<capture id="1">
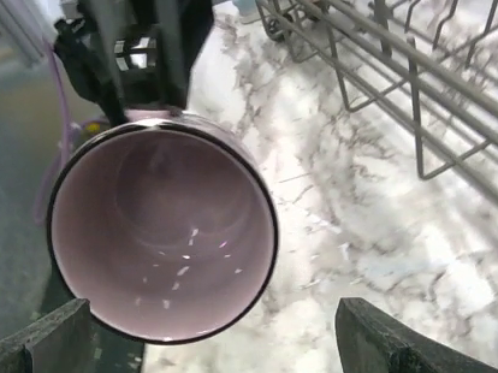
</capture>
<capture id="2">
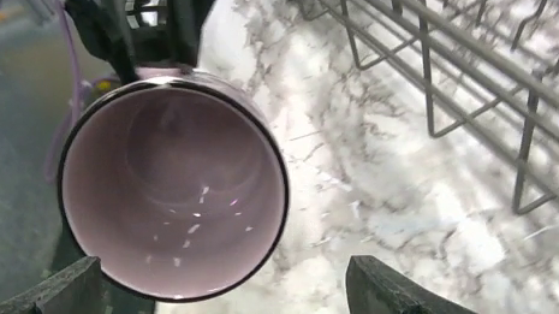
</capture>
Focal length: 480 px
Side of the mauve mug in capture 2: left.
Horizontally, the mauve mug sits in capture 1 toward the left.
